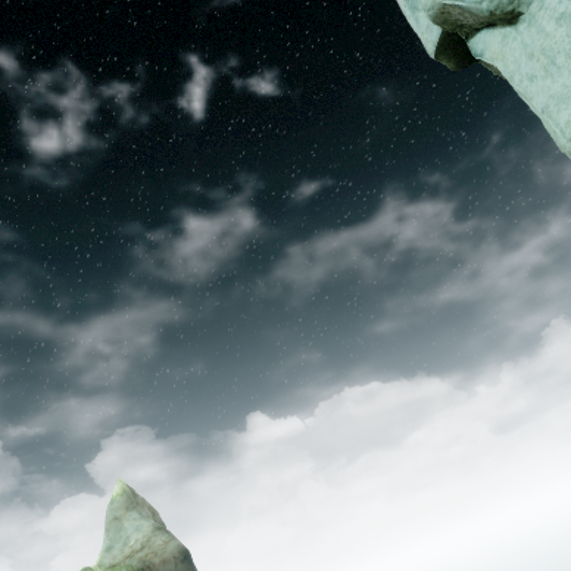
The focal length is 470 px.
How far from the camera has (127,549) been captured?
41.5m

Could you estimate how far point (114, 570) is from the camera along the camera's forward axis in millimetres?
40245

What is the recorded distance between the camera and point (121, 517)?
4402 centimetres

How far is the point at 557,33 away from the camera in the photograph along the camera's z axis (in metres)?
4.50

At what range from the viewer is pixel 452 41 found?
687 centimetres

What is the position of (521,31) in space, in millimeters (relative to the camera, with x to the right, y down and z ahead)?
(2813, -3017, 4980)

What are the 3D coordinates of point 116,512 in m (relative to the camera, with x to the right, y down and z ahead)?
(-13.75, 18.73, 44.29)

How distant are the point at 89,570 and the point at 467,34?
44777 millimetres

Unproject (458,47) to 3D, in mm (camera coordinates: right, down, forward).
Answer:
(2845, -3893, 6987)

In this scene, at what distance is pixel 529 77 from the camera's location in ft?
16.4

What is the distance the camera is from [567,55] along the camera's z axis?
4.44 metres

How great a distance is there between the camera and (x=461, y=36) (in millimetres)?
6423

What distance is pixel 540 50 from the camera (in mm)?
4743
